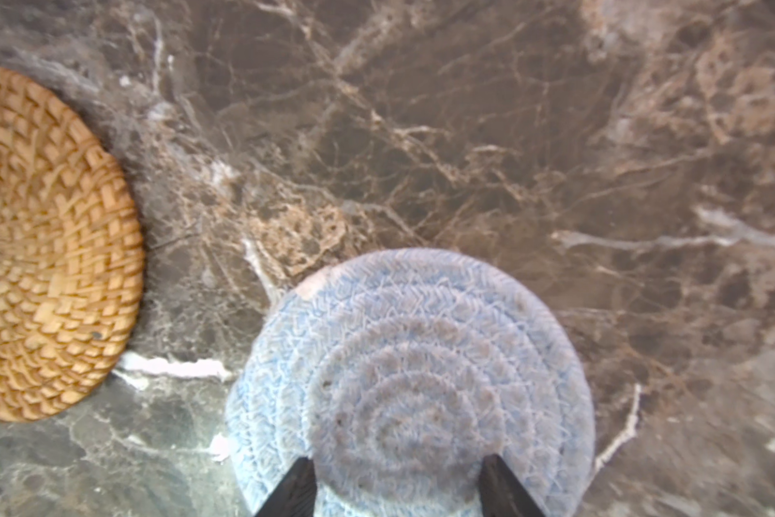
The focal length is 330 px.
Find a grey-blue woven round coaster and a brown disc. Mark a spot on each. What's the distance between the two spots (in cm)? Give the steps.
Grey-blue woven round coaster: pixel (415, 366), depth ~ 9.3 cm
Brown disc: pixel (37, 241), depth ~ 10.2 cm
Offset in the image plane ~ 12.3 cm
Depth offset = 10.2 - 9.3 = 0.9 cm
Straight-line distance = sqrt(offset in the image plane**2 + depth offset**2) = sqrt(12.3**2 + 0.9**2) = 12.3 cm
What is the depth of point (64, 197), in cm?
10.0
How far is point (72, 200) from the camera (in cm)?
9.9
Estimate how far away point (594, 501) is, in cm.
9.9
